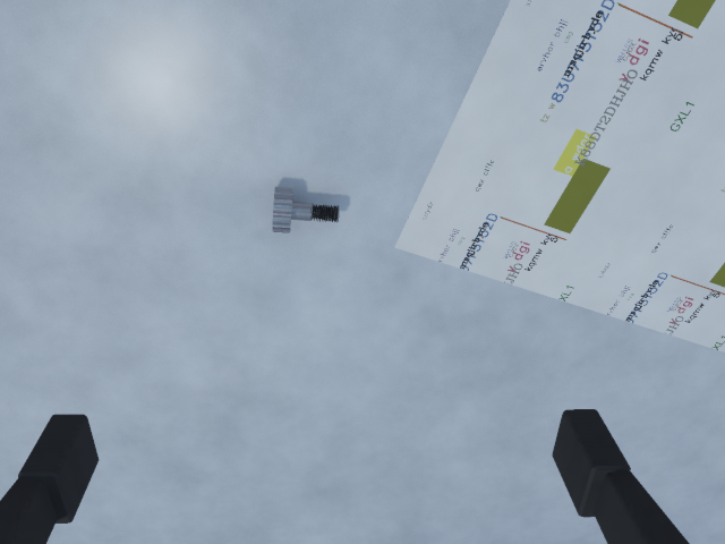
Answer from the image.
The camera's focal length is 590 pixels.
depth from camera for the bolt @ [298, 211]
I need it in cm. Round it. 37
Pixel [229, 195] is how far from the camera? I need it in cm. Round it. 38
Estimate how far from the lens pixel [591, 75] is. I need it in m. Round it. 0.36
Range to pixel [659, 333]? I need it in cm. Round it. 47
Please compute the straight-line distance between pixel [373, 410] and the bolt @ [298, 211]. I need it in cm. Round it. 20
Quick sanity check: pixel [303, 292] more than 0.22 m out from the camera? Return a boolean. true
